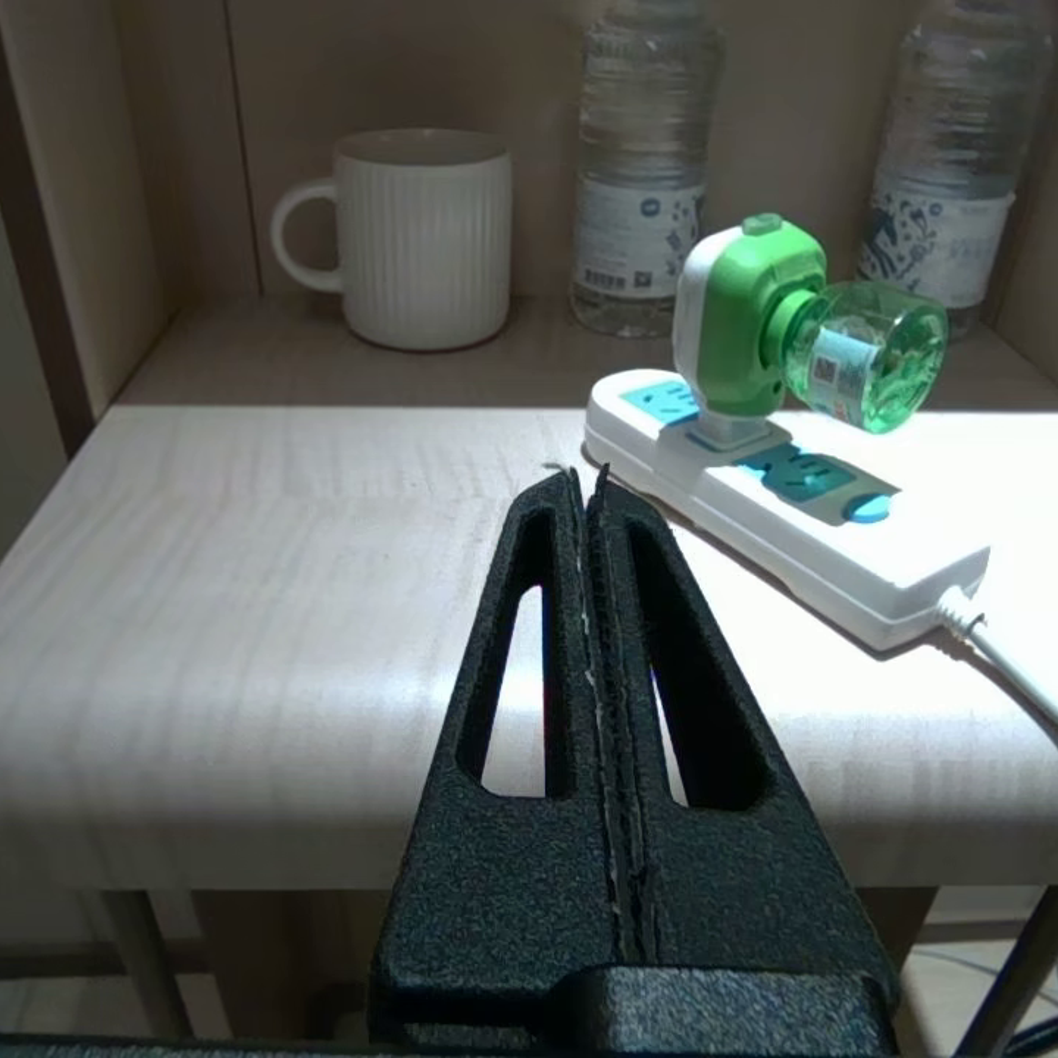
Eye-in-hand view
In this image, would the ribbed white mug be right or left of the white power strip?
A. left B. right
Answer: A. left
Fingers open to 200 mm. Is the ribbed white mug too wide for them?
A. Yes B. No
Answer: B. No
Picture-wise, does getting the white power strip to the ribbed white mug require moving it down or up?
A. down B. up
Answer: B. up
With respect to the camera, is the ribbed white mug moved farther or closer when it's brought to the white power strip?
A. closer B. farther
Answer: A. closer
